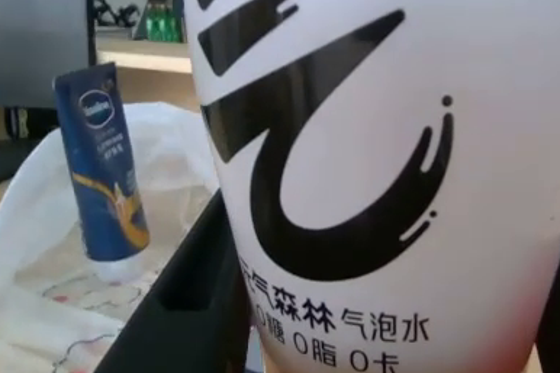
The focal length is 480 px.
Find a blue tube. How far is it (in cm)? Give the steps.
Pixel: (89, 106)
Opposite edges: (82, 70), (124, 279)
Span in pixels = √((124 − 82)² + (279 − 70)²) = 213 px
Actual span ≈ 19.2 cm
Distance = focal length × actual span ÷ span in pixels = 480 × 19.2 ÷ 213 = 43.3 cm
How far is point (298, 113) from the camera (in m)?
0.060
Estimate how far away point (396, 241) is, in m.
0.066
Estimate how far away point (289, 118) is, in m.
0.061
